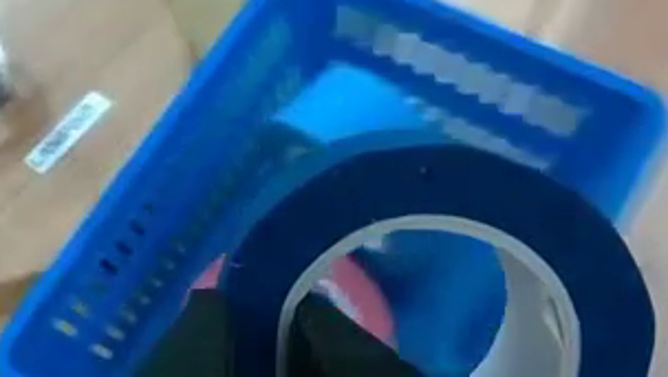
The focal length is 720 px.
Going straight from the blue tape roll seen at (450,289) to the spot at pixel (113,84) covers 12.1 centimeters.
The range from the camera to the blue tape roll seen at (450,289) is 21.1 centimeters.
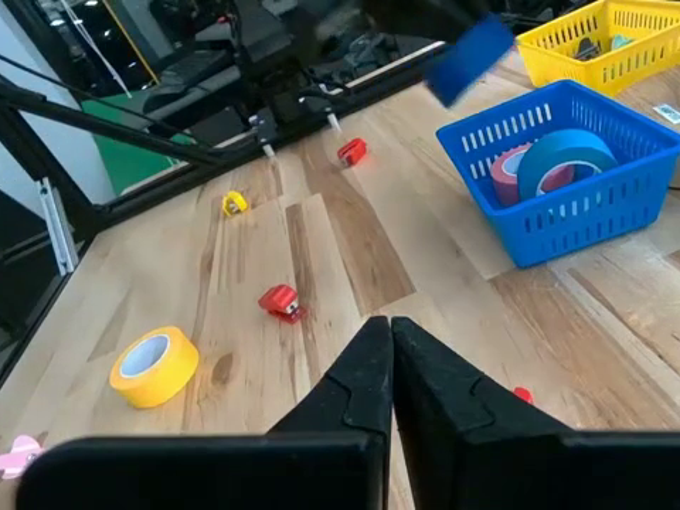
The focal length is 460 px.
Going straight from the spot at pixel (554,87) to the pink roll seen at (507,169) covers 8.7 centimeters.
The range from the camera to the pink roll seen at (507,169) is 33.6 centimeters.
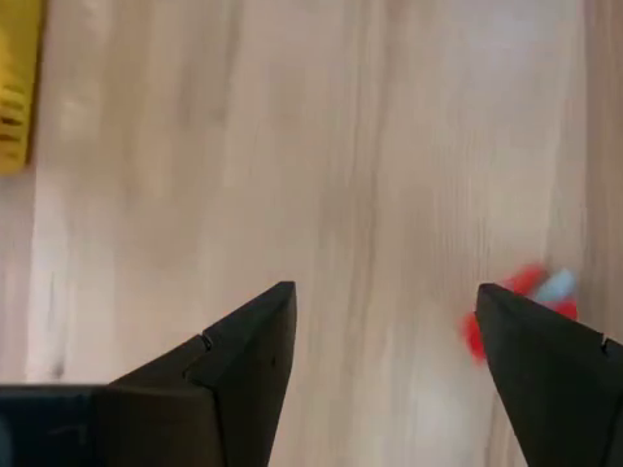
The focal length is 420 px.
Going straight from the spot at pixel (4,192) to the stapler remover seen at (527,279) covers 23.3 centimeters.
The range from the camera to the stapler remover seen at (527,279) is 15.4 centimeters.
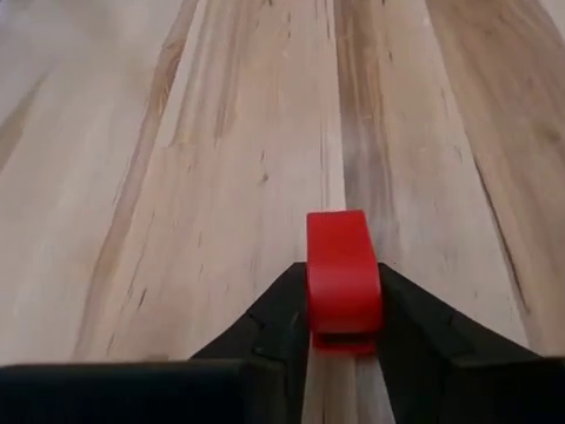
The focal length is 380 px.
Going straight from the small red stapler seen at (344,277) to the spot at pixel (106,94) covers 20.0 centimeters.
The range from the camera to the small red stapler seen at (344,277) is 8.8 centimeters.
